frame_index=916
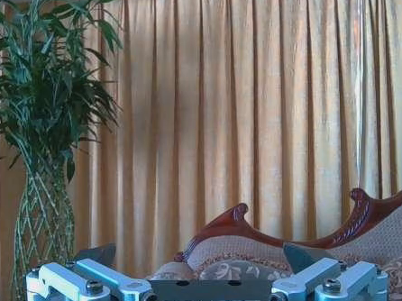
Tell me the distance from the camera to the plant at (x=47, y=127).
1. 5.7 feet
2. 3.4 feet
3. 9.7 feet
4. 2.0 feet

1.

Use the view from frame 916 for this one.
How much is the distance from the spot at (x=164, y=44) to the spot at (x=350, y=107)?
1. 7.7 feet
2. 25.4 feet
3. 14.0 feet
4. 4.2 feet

4.

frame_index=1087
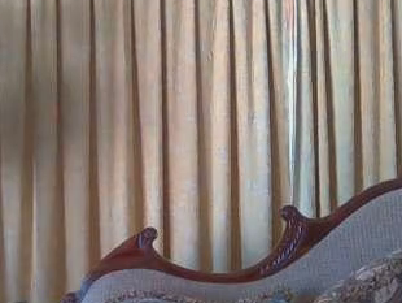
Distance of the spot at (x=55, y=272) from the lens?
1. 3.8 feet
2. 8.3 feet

2.

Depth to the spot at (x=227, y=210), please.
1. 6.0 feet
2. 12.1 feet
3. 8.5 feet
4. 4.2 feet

3.

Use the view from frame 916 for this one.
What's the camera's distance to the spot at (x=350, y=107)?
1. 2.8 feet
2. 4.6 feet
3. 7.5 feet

3.

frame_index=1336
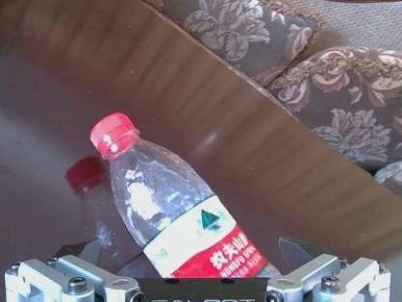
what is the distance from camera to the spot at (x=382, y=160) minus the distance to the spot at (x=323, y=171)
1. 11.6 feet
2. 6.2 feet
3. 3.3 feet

3.

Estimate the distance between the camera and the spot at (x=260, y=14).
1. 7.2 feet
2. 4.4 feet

2.

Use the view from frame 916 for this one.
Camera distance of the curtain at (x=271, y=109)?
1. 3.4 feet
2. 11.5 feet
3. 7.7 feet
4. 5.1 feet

3.

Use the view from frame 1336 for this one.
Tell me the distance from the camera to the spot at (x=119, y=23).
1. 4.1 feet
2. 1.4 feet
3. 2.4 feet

2.

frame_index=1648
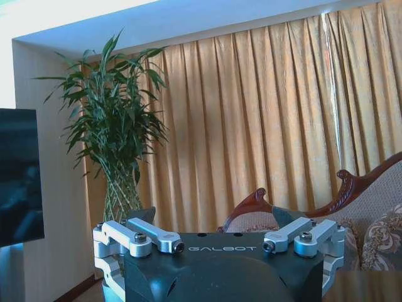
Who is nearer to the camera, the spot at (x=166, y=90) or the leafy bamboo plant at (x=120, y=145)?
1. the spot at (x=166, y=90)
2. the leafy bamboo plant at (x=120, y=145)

2.

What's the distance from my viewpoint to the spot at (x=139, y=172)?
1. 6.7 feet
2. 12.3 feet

1.

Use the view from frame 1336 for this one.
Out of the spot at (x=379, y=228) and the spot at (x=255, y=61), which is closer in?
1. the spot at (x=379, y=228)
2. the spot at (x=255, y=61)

1.

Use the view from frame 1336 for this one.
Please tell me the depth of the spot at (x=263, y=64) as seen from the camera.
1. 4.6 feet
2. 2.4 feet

1.

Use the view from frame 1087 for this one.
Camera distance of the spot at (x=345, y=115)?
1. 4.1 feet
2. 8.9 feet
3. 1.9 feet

2.

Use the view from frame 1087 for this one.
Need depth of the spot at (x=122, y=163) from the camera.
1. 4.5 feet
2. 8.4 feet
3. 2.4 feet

2.

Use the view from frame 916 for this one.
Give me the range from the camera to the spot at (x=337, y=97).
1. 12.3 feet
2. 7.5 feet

2.

